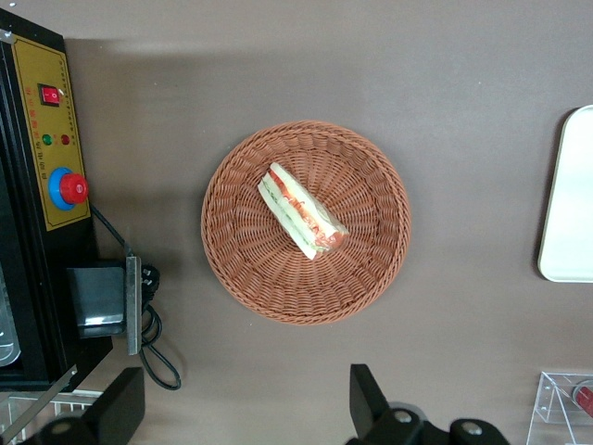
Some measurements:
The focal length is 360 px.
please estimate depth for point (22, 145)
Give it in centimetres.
approx. 41.4 centimeters
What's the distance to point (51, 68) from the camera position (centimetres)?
approx. 46.8 centimeters
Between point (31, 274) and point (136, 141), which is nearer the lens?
point (31, 274)
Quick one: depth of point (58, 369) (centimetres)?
approx. 47.5 centimeters
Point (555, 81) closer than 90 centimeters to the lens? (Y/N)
Y
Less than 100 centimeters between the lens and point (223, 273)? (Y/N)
Y
